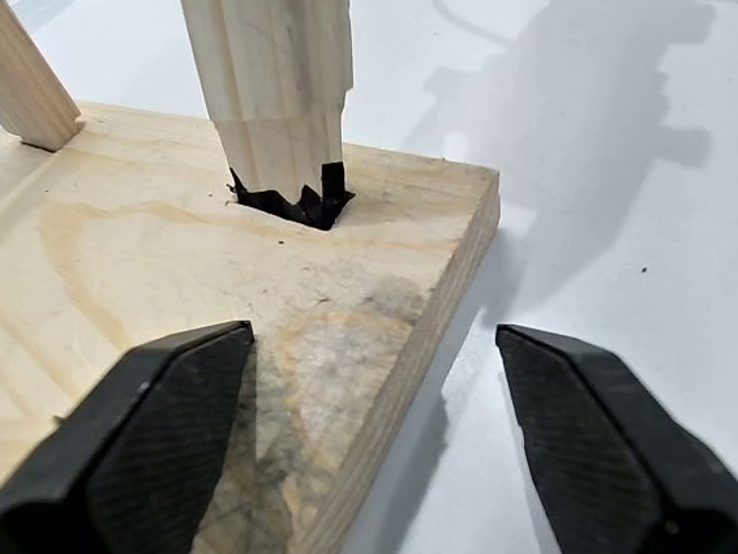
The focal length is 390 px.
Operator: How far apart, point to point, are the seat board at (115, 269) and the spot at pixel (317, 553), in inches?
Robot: about 3.8 inches
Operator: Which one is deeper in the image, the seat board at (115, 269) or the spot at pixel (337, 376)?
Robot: the seat board at (115, 269)
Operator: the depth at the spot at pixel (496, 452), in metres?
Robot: about 0.095 metres
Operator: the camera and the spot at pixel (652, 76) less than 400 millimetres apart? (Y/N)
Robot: Y
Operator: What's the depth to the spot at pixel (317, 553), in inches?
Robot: about 2.9 inches
